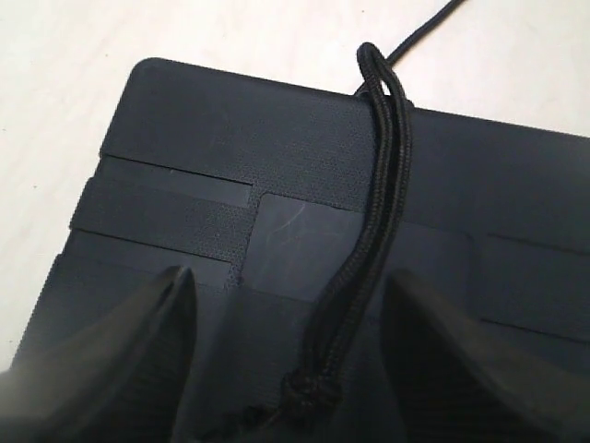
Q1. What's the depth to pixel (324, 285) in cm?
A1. 20.0 centimetres

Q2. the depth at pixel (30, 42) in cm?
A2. 33.9 centimetres

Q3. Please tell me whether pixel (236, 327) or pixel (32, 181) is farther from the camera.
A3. pixel (32, 181)

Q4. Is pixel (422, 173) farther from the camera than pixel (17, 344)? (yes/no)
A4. no

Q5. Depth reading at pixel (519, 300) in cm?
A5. 19.8 centimetres

